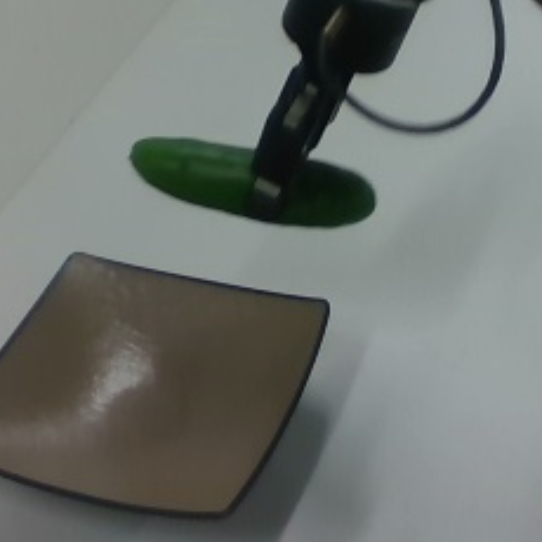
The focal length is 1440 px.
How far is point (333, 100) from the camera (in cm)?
87.8
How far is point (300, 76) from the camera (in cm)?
85.6
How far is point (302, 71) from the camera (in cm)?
85.5
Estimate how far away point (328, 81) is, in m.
0.857
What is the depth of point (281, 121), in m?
0.842
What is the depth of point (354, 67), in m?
0.849
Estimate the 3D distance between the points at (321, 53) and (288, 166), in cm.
7.2
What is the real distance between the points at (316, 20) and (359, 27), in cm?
2.6
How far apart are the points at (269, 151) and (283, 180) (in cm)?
2.3
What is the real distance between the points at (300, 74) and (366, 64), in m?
0.040
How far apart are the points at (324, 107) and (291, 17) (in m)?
0.063
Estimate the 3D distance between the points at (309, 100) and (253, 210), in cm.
9.9
